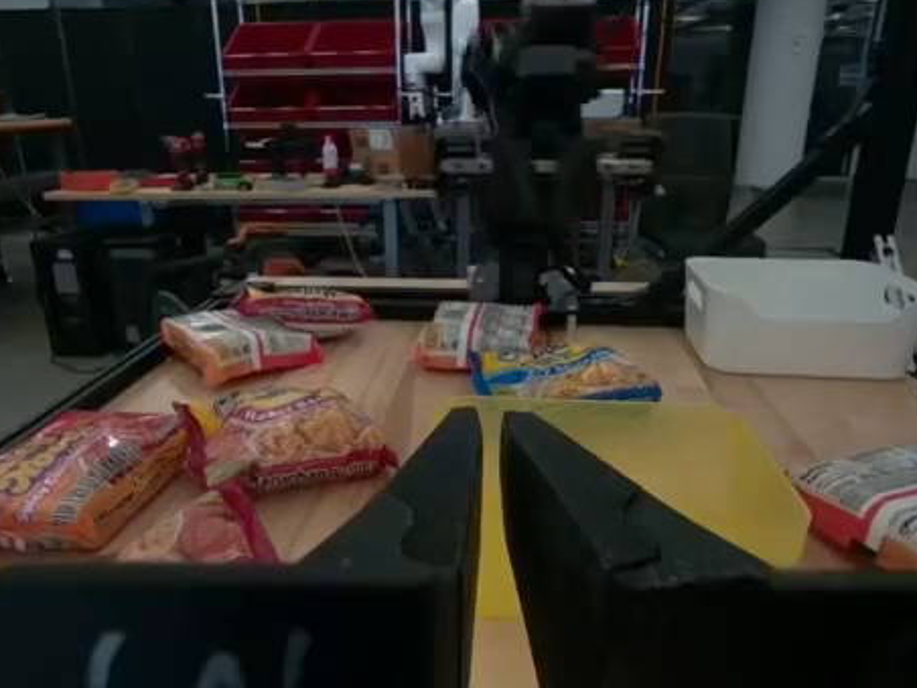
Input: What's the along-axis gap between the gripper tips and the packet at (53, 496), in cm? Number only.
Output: 21.7
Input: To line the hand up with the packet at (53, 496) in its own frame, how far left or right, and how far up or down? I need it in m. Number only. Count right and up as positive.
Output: (-0.229, -0.160)
